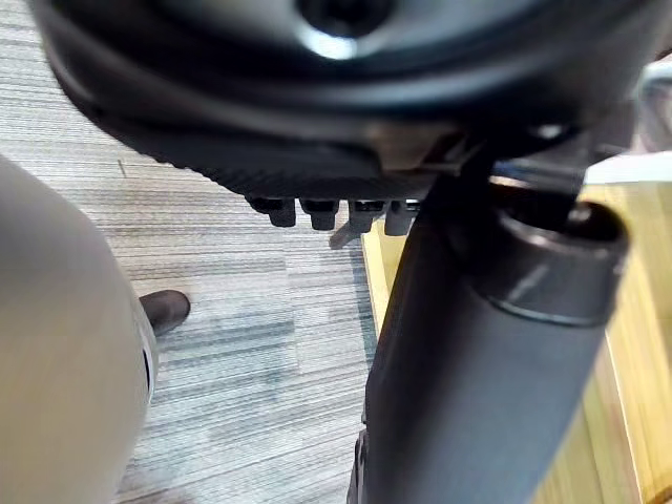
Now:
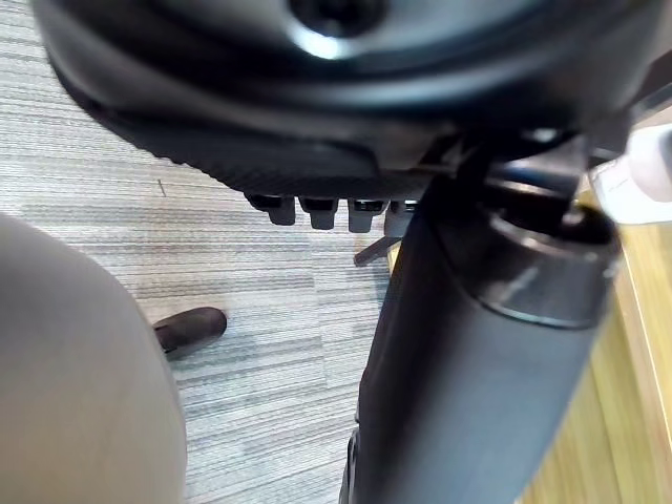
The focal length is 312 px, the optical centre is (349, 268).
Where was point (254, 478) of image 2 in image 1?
[221, 464]
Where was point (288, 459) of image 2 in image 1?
[257, 445]
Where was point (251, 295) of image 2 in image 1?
[217, 279]
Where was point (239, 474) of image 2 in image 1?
[205, 460]
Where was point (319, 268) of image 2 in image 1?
[291, 251]
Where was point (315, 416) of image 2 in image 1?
[287, 402]
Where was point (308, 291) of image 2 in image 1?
[279, 275]
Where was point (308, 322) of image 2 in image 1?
[279, 307]
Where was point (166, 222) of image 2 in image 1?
[126, 203]
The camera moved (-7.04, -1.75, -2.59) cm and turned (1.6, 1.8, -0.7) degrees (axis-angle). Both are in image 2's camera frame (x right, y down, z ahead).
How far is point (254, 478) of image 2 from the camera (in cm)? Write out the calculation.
Match in image 1: (221, 464)
Lens distortion: small
With the camera's turn undone = (221, 464) rotated by (-1.6, -1.8, 0.7) degrees = (204, 478)
Parallax in x = 204 - 254 = -50 px
Pixels from centre = 204 - 349 = -145 px
Depth = (focal length * move right - pixels from centre * move ahead) / parallax = (312 * (-7.04) - (-145) * (-2.59)) / (-50) = (-2196.48 - 375.55) / (-50) = -2572.03 / (-50) = 51.4 cm
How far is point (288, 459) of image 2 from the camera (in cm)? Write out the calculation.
Match in image 1: (257, 445)
Lens distortion: small
With the camera's turn undone = (257, 445) rotated by (-1.6, -1.8, 0.7) degrees = (242, 457)
Parallax in x = 242 - 288 = -46 px
Pixels from centre = 242 - 349 = -107 px
Depth = (focal length * move right - pixels from centre * move ahead) / parallax = (312 * (-7.04) - (-107) * (-2.59)) / (-46) = (-2196.48 - 277.13) / (-46) = -2473.61 / (-46) = 53.8 cm
